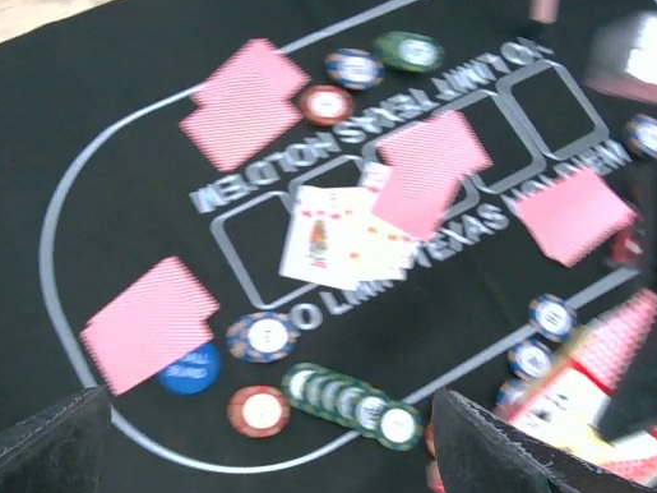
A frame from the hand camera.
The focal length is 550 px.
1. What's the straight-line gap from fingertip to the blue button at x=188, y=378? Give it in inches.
The blue button at x=188, y=378 is 12.2 inches away.
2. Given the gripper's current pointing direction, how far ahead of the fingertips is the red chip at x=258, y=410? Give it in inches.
Roughly 5.8 inches.
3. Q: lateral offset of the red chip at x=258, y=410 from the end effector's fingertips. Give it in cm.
My estimate is 2.4 centimetres to the left.
